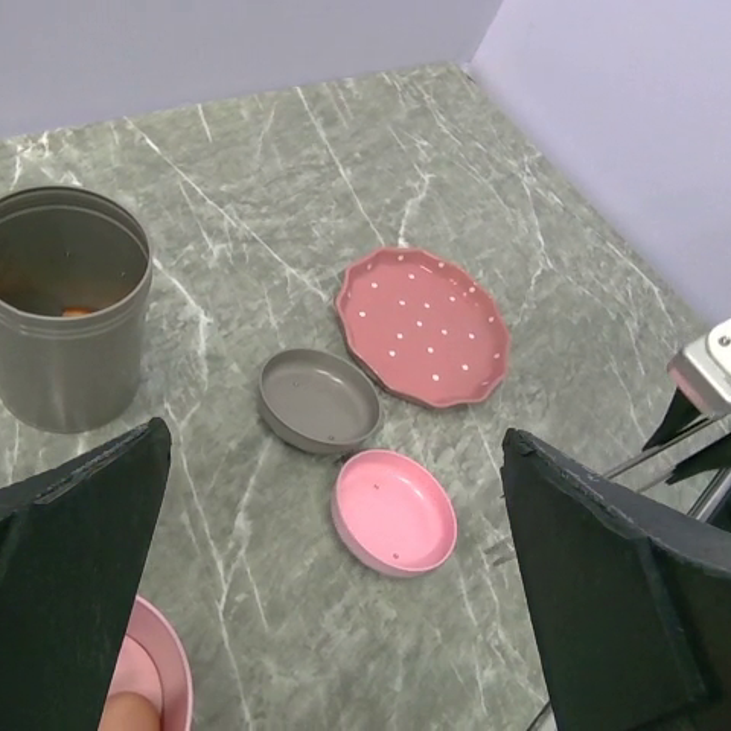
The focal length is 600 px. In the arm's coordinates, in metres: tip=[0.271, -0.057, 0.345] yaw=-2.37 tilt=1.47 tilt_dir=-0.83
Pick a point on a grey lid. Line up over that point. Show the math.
Grey lid: pixel (320, 401)
Going straight down, the gripper lands at: (192, 643)
Error right in the image ~ 0.082 m
Error up in the image ~ 0.212 m
Image right, in the arm's axes = (cos(yaw), sin(yaw)) = (cos(-2.37), sin(-2.37)) = (-0.717, -0.697)
Image up, in the arm's axes = (-sin(yaw), cos(yaw)) = (0.697, -0.717)
Move = error right * image right + error up * image up = 0.082 * (-0.717, -0.697) + 0.212 * (0.697, -0.717) = (0.089, -0.209) m
Goal = tip + move = (0.271, -0.057) + (0.089, -0.209) = (0.360, -0.266) m
Length of the move = sqrt(0.089**2 + (-0.209)**2) = 0.227 m
Lined up to begin with (within 0.02 m)? 0.227 >= 0.02, so no
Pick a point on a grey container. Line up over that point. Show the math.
Grey container: pixel (58, 305)
Going straight down, the gripper lands at: (192, 643)
Error right in the image ~ -0.147 m
Error up in the image ~ 0.229 m
Image right, in the arm's axes = (cos(yaw), sin(yaw)) = (cos(-2.37), sin(-2.37)) = (-0.717, -0.697)
Image up, in the arm's axes = (-sin(yaw), cos(yaw)) = (0.697, -0.717)
Move = error right * image right + error up * image up = -0.147 * (-0.717, -0.697) + 0.229 * (0.697, -0.717) = (0.265, -0.062) m
Goal = tip + move = (0.271, -0.057) + (0.265, -0.062) = (0.536, -0.119) m
Length of the move = sqrt(0.265**2 + (-0.062)**2) = 0.272 m
Lined up to begin with (within 0.02 m)? 0.272 >= 0.02, so no
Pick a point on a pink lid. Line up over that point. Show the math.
Pink lid: pixel (395, 510)
Going straight down, the gripper lands at: (192, 643)
Error right in the image ~ 0.153 m
Error up in the image ~ 0.115 m
Image right, in the arm's axes = (cos(yaw), sin(yaw)) = (cos(-2.37), sin(-2.37)) = (-0.717, -0.697)
Image up, in the arm's axes = (-sin(yaw), cos(yaw)) = (0.697, -0.717)
Move = error right * image right + error up * image up = 0.153 * (-0.717, -0.697) + 0.115 * (0.697, -0.717) = (-0.030, -0.189) m
Goal = tip + move = (0.271, -0.057) + (-0.030, -0.189) = (0.241, -0.246) m
Length of the move = sqrt((-0.030)**2 + (-0.189)**2) = 0.191 m
Lined up to begin with (within 0.02 m)? 0.191 >= 0.02, so no
